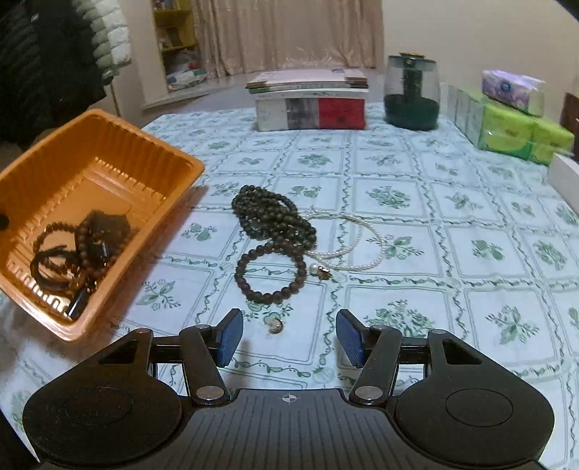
Between the point at (x=245, y=377) and the point at (x=392, y=193), what's closest to the camera?
Answer: point at (x=245, y=377)
Can you tell how far the point at (x=439, y=451) is from the camera? Report lengths in m.
Answer: 0.034
what depth is the point at (x=236, y=25) at
Report lengths in m.
Answer: 1.486
Tell me how far it is between the point at (x=102, y=242) and the point at (x=236, y=25). Report lengths in m.
Answer: 2.126
ok so the point at (x=102, y=242) and the point at (x=280, y=62), which one is further away from the camera in this shot
Answer: point at (x=280, y=62)
I want to know how far the point at (x=280, y=62) is from the point at (x=439, y=301). Report lengths in m.
Answer: 2.080
So is the point at (x=439, y=301) further from the camera than 0.1 metres, would you say?
Answer: Yes
